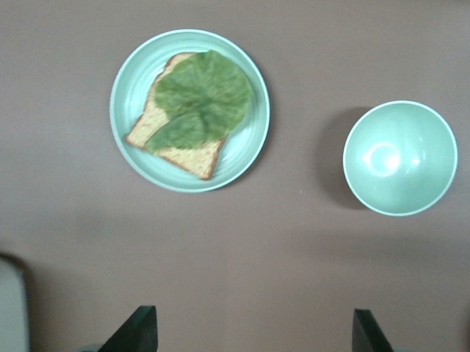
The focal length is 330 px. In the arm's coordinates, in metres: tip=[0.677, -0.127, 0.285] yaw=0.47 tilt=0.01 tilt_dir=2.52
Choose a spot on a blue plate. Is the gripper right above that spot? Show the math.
Blue plate: at (145, 64)
Where the gripper would land: (269, 229)
Gap right in the image ≈ -0.153 m
Gap up in the image ≈ 0.218 m
Image right, in the arm's axes = (cos(yaw), sin(yaw)) = (cos(0.47), sin(0.47)) = (0.892, 0.453)
Image up, in the arm's axes = (-sin(yaw), cos(yaw)) = (-0.453, 0.892)
Move = gap right × image right + gap up × image up = -0.153 × (0.892, 0.453) + 0.218 × (-0.453, 0.892) = (-0.235, 0.125) m
Target = tip + move = (0.677, -0.127) + (-0.235, 0.125) = (0.442, -0.002) m
Distance to move = √((-0.235)² + 0.125²) = 0.266 m
Lined up (within 0.02 m)? 0.266 ≥ 0.02, so no
